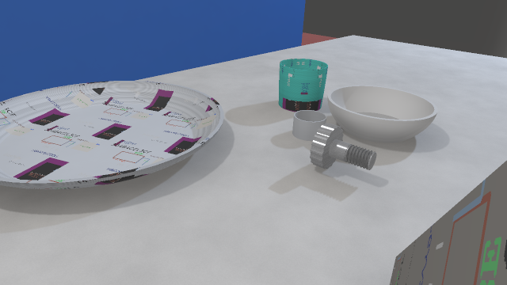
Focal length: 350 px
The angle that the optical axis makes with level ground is 26 deg.
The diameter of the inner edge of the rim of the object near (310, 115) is 1.2 inches.
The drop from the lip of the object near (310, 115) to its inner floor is 0.6 inches.
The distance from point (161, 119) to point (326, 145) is 7.5 inches.
